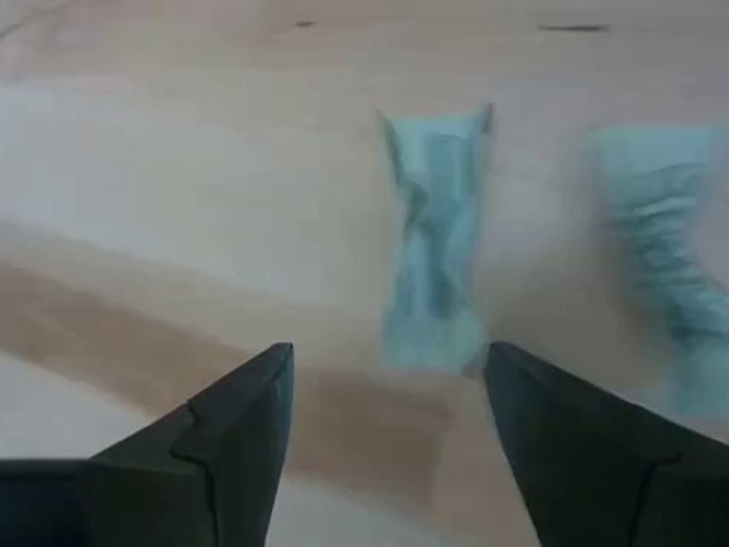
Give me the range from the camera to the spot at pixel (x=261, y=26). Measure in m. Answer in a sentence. Along the camera's viewing axis, the spot at pixel (x=261, y=26) is 0.13 m out.
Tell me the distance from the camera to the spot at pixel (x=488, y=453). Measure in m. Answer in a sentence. The camera is separated from the spot at pixel (x=488, y=453) by 0.11 m.
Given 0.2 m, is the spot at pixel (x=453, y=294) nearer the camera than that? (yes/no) Yes
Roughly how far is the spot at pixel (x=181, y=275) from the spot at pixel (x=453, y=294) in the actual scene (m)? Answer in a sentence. Taking depth into account, the spot at pixel (x=181, y=275) and the spot at pixel (x=453, y=294) are 0.07 m apart.
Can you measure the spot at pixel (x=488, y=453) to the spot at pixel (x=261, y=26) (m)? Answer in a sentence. The 3D distance between the spot at pixel (x=488, y=453) and the spot at pixel (x=261, y=26) comes to 0.12 m.
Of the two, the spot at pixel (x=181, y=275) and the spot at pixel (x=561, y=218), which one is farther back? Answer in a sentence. Of the spot at pixel (x=181, y=275) and the spot at pixel (x=561, y=218), the one farther from the camera is the spot at pixel (x=181, y=275).
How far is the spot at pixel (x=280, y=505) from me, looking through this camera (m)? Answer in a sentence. The camera is separated from the spot at pixel (x=280, y=505) by 0.12 m.
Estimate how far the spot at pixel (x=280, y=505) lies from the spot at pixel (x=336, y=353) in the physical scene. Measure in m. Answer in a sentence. Measured point to point, the spot at pixel (x=336, y=353) and the spot at pixel (x=280, y=505) are 0.04 m apart.
